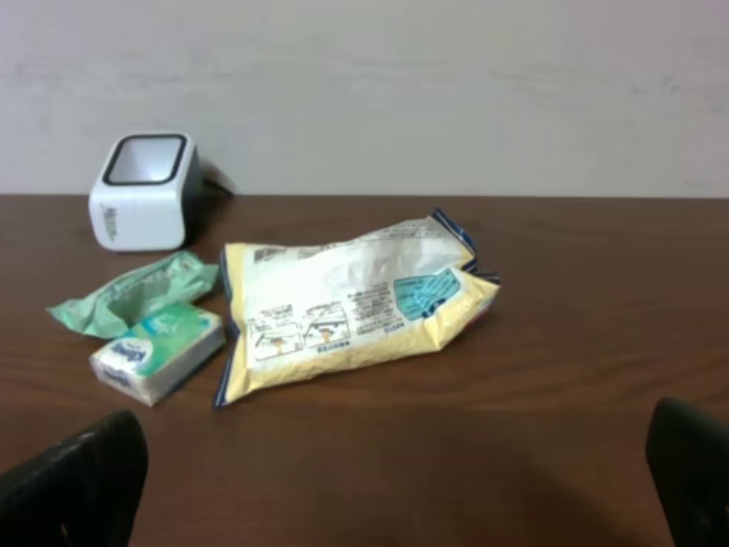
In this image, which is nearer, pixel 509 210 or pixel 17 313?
pixel 17 313

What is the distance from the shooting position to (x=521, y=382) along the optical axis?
0.33 metres

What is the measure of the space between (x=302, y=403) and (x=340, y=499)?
0.07 metres

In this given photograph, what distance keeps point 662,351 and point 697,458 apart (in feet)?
1.04

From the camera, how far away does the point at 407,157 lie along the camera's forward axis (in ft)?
1.90

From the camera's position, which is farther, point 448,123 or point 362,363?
point 448,123

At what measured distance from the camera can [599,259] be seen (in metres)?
0.46

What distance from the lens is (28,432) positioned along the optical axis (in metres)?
0.31

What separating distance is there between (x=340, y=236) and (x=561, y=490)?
32.6cm

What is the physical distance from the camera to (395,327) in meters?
0.34

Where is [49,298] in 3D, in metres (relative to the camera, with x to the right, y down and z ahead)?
(-0.270, 0.021, 0.434)

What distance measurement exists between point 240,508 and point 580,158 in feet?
1.67

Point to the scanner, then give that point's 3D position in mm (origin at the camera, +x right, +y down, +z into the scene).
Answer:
(142,189), at (-210, -80, 475)

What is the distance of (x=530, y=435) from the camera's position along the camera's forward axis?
0.951 feet

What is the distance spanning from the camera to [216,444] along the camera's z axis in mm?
295

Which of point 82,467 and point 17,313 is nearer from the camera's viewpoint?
point 82,467

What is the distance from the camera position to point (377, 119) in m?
0.56

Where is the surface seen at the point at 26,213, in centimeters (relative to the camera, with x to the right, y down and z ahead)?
(-39.3, -7.0, 58.8)
